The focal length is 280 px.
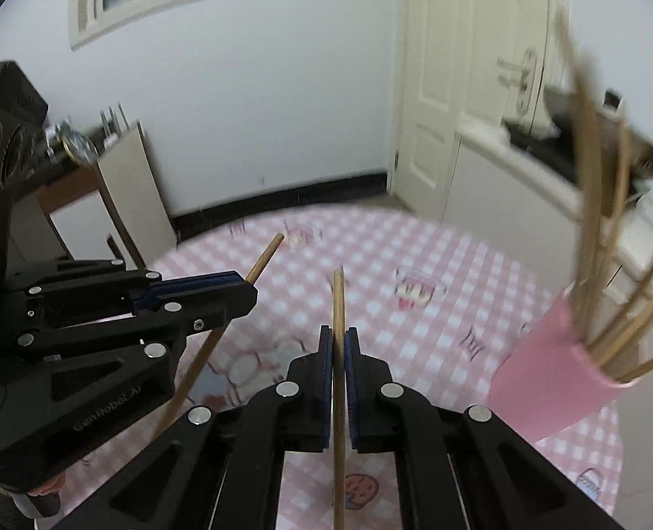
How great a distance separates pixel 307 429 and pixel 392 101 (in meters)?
1.689

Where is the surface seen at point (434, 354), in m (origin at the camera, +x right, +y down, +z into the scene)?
(0.089, 0.075, 0.216)

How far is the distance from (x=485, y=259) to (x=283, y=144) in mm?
1369

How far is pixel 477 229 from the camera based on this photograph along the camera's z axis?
0.498 m

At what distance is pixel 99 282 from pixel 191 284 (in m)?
0.046

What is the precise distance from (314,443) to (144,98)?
60.99 inches

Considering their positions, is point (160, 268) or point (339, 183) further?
point (339, 183)

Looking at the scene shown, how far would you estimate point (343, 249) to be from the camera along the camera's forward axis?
1.027ft

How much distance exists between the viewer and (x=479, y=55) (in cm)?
74.0

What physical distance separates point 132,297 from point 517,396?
0.228 metres

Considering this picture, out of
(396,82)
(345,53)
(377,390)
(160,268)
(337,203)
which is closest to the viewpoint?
(377,390)

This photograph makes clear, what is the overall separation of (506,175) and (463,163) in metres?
0.111

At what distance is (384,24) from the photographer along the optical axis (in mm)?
1061

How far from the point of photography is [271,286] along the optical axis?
10.92 inches

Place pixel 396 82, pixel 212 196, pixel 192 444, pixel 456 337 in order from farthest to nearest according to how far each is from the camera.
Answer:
1. pixel 212 196
2. pixel 396 82
3. pixel 456 337
4. pixel 192 444

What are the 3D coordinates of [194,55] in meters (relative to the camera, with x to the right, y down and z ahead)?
(-0.628, -0.982, 0.955)

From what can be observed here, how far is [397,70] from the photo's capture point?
1234mm

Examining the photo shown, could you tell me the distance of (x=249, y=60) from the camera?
106.2 centimetres

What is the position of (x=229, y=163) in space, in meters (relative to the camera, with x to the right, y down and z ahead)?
(-0.527, -0.544, 1.402)

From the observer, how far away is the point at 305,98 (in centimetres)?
128.3

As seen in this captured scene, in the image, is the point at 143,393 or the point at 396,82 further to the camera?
the point at 396,82

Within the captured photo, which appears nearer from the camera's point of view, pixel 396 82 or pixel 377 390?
pixel 377 390

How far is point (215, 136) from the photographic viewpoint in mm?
1275
